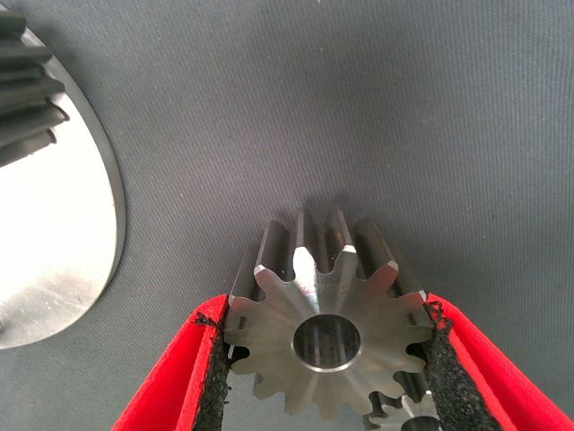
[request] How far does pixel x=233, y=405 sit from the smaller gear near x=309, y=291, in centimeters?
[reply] Approx. 11.6cm
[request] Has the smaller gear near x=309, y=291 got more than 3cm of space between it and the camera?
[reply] Yes
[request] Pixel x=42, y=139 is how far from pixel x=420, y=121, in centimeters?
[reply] Approx. 10.3cm
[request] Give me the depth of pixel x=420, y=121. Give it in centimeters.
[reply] Approx. 9.7cm
